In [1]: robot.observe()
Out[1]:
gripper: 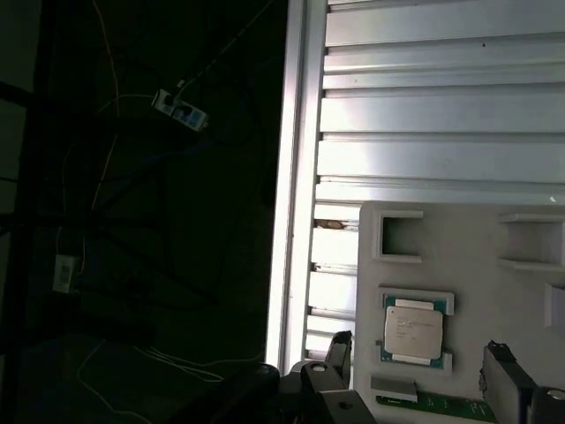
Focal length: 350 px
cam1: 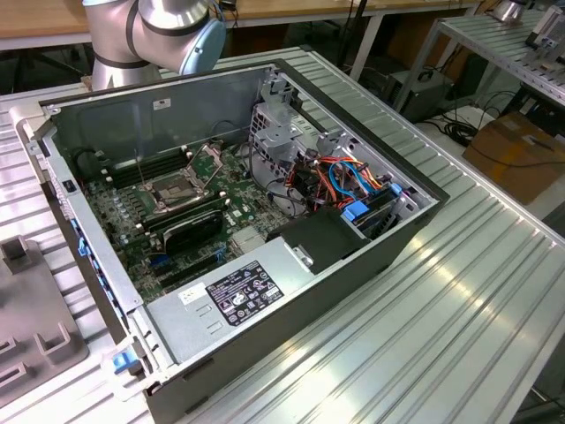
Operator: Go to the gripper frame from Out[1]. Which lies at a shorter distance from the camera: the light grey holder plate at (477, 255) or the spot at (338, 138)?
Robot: the light grey holder plate at (477, 255)
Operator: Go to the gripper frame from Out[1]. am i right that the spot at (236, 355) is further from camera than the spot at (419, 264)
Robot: yes
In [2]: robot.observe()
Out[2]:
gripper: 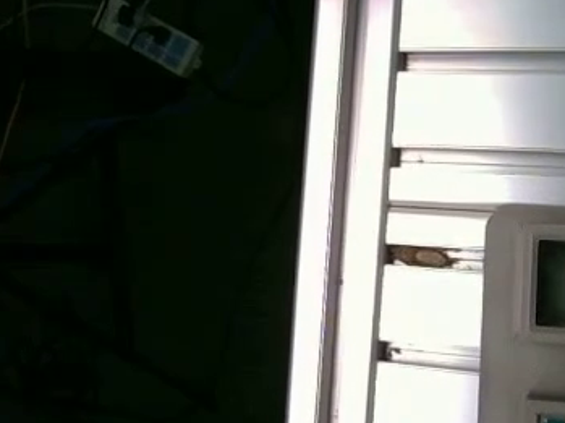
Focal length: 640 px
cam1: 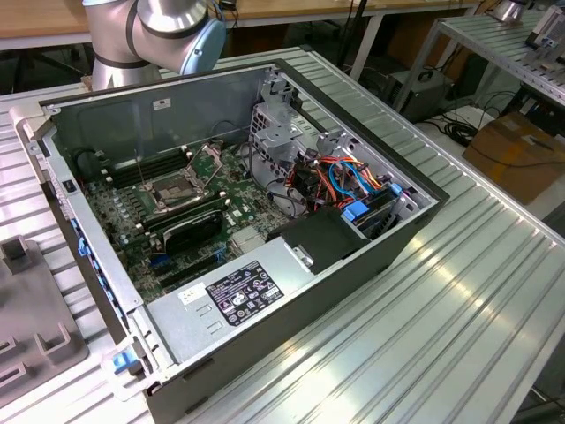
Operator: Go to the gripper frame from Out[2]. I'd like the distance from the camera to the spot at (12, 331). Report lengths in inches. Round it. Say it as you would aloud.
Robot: forty-eight inches
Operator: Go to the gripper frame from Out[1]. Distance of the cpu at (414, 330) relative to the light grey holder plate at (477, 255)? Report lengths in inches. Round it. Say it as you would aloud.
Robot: three inches
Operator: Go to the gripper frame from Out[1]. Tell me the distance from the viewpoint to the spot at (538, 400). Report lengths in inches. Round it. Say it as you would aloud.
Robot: four inches
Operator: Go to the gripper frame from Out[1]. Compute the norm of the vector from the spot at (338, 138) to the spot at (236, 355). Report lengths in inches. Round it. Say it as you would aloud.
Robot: thirty-seven inches
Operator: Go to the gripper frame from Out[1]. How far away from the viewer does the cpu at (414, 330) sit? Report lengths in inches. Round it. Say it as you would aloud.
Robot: eleven inches
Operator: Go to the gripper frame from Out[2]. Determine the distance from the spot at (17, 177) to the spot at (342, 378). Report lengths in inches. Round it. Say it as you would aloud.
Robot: forty-four inches
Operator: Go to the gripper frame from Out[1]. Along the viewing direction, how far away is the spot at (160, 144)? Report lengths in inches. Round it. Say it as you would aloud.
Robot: forty-seven inches
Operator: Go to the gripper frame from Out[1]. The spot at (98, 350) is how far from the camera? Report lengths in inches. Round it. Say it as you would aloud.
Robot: forty-eight inches
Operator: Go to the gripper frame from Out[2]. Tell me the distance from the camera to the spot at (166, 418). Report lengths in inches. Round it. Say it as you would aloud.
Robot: forty-three inches
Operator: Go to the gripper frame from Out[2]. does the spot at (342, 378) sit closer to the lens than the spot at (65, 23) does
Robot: yes
